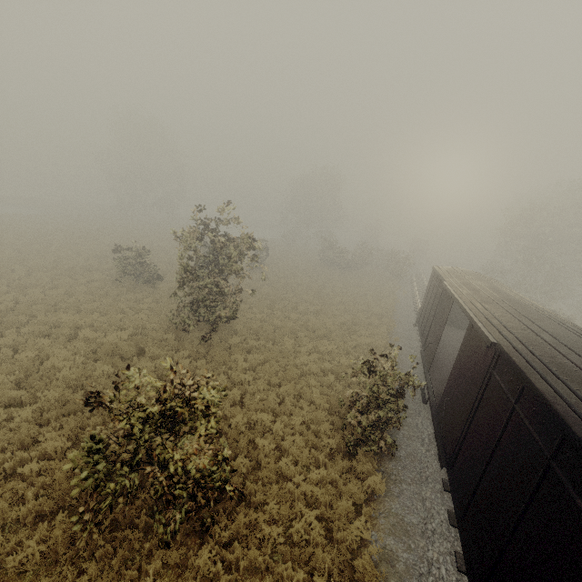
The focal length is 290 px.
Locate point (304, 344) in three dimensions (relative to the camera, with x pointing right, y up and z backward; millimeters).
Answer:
(738, -2976, -16281)

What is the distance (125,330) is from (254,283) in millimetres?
12234

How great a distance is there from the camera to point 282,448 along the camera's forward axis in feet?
30.6

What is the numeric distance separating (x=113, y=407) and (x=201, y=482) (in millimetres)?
2504

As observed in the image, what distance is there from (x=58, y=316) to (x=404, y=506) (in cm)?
1653

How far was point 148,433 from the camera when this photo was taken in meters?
5.23

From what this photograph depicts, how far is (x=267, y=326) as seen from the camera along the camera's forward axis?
17.0 metres

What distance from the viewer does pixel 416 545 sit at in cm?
681

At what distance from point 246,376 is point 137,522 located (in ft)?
19.5

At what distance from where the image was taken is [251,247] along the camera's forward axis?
13609 mm

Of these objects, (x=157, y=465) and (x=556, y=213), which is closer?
(x=157, y=465)

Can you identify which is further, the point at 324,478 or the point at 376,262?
the point at 376,262

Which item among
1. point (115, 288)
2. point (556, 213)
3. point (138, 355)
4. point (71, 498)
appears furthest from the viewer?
point (556, 213)

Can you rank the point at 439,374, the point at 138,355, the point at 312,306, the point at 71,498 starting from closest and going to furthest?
the point at 71,498
the point at 439,374
the point at 138,355
the point at 312,306

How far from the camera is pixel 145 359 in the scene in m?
12.0

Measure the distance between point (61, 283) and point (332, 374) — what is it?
17.4 meters

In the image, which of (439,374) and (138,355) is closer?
(439,374)

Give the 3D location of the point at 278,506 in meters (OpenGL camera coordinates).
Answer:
(-0.31, -5.44, -7.33)

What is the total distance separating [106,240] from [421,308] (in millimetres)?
31379

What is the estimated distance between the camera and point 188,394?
5770 mm

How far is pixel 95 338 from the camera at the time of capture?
13.1m

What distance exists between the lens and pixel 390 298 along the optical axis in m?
27.8
